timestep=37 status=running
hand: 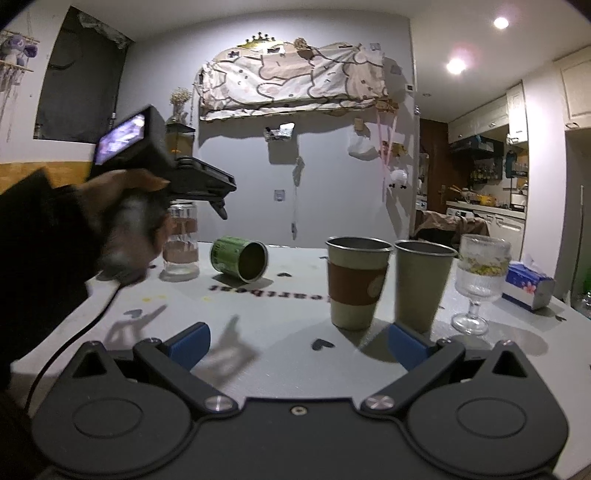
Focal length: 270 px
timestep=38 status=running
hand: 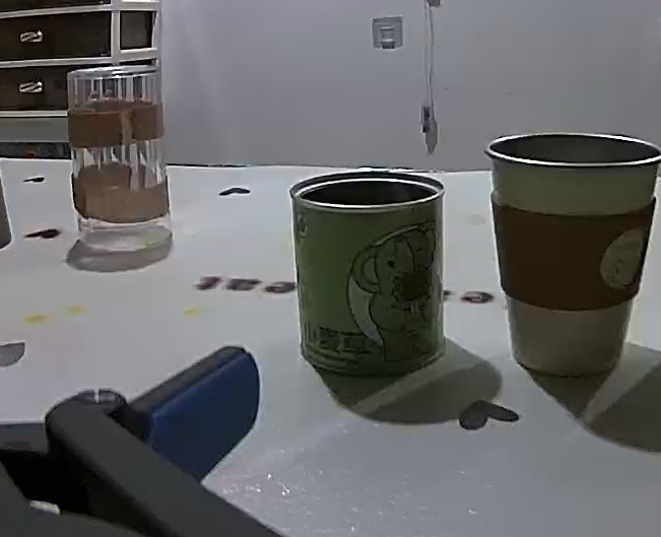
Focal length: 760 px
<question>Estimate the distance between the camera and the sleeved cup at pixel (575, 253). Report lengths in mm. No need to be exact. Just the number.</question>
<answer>308</answer>
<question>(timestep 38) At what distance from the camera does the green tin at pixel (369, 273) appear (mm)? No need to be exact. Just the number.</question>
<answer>336</answer>
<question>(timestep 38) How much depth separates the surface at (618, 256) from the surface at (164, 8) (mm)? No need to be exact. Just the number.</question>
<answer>1110</answer>
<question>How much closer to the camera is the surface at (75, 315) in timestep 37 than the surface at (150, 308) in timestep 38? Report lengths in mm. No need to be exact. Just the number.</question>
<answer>161</answer>
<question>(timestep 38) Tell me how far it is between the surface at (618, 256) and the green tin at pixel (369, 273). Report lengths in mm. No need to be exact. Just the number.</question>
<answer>110</answer>
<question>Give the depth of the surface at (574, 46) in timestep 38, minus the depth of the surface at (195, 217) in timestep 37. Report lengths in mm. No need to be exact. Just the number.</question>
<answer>733</answer>
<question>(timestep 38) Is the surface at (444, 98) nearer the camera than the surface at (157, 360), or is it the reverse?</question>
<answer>surface at (157, 360)</answer>
